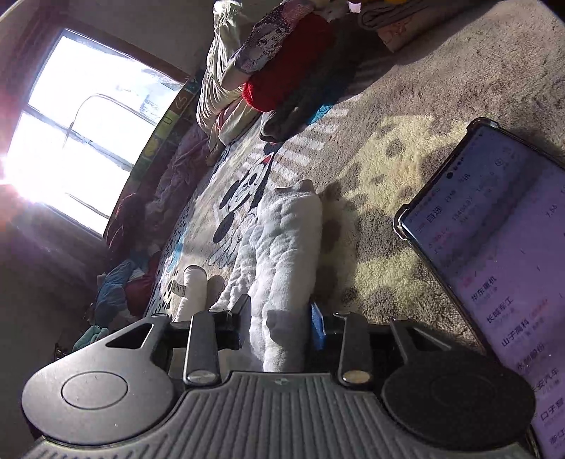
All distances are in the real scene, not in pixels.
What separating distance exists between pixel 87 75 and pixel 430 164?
2.085 m

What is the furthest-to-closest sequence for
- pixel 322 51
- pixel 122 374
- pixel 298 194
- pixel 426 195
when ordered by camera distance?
1. pixel 322 51
2. pixel 298 194
3. pixel 426 195
4. pixel 122 374

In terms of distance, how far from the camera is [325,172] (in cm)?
23.3

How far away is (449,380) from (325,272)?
0.113 m

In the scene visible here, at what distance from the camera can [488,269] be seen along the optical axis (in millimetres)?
72

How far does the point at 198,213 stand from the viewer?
738 millimetres

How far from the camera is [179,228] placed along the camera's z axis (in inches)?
40.20

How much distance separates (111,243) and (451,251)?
4.972 feet

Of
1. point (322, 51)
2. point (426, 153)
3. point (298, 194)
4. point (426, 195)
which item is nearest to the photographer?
point (426, 195)

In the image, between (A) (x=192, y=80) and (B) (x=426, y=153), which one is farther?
(A) (x=192, y=80)

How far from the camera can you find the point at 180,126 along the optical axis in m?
1.486

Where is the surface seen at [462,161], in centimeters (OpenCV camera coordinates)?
(8.5, -3.5, 9.6)

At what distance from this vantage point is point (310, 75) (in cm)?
31.2

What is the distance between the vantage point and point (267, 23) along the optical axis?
10.08 inches

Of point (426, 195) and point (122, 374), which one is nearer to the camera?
point (122, 374)

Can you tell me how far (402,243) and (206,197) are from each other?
75.2 centimetres

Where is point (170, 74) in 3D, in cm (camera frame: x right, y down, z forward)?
(-69.4, -104.7, 134.1)

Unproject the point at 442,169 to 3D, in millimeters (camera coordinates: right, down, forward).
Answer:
(78, -33, 106)

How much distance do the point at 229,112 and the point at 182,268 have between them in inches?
23.63

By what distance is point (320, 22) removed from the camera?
255 millimetres

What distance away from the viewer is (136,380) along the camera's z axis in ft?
0.163

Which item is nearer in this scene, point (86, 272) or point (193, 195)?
point (193, 195)

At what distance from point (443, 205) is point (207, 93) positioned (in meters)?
0.965
